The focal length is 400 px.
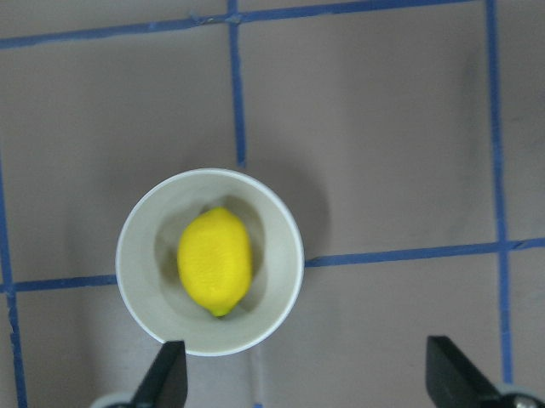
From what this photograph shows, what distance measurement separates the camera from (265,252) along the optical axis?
37.8 centimetres

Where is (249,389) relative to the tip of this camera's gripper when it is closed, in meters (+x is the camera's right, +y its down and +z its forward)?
(-0.037, 0.129, 0.237)

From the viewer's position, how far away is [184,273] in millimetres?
339

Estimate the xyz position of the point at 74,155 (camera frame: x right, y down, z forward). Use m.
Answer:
(-0.197, -0.048, 0.390)

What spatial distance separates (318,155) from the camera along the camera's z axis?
384 mm

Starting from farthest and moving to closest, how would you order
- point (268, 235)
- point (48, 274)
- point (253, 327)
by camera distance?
1. point (48, 274)
2. point (268, 235)
3. point (253, 327)

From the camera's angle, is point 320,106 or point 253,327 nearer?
point 253,327

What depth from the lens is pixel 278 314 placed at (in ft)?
1.072

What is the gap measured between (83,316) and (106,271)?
0.052 metres

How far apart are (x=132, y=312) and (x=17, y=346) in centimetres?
17.1

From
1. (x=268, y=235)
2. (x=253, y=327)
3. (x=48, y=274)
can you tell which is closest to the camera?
(x=253, y=327)

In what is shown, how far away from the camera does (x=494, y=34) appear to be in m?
0.374

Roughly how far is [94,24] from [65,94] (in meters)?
0.074

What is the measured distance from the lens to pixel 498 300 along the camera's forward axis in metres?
0.385

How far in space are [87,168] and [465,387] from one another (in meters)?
0.376

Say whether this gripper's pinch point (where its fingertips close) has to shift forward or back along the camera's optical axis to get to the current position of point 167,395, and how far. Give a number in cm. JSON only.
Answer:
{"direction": "back", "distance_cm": 3.8}

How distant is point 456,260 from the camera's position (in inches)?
15.12

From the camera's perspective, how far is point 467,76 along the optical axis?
0.376 meters

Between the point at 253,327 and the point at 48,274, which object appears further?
the point at 48,274

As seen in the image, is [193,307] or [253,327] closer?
[253,327]

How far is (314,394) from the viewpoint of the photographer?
0.395 m

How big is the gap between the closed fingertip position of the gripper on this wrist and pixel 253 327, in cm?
19.1

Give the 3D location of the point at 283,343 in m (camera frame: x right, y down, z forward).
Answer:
(0.009, 0.139, 0.394)

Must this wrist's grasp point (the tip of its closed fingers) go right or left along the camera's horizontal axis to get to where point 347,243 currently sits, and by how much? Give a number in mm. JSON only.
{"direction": "right", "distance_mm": 59}

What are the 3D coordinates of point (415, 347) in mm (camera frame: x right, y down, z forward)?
(138, 141, 389)

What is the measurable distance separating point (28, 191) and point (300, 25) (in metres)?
0.313

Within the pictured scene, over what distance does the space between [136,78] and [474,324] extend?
1.338 ft
